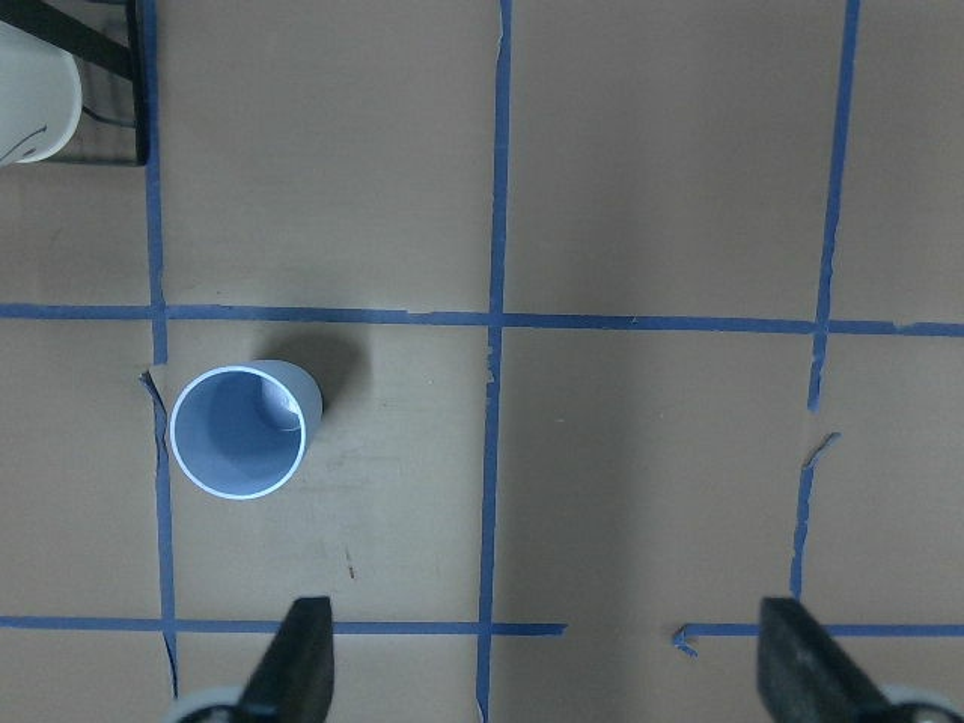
- Is the cup located at (246, 420) further left than the gripper is? Write 1 for yes and 0 for no.
- 1
- From the tips of the fingers, how far forward along the approach axis is the cup located at (246, 420)?
- 33.6 cm
